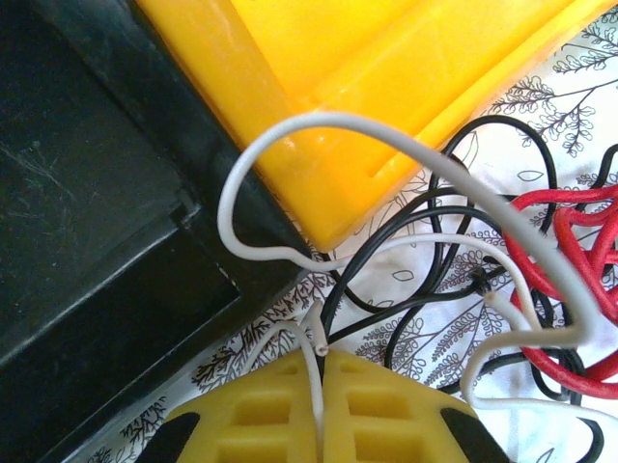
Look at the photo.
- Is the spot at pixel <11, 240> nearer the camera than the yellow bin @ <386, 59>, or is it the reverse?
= yellow bin @ <386, 59>
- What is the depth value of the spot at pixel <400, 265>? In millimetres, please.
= 102
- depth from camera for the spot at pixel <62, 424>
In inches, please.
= 2.6
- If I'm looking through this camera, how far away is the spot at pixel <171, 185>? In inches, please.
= 4.3
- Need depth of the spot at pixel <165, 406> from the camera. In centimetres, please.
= 9.6
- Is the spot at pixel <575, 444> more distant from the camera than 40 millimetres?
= Yep
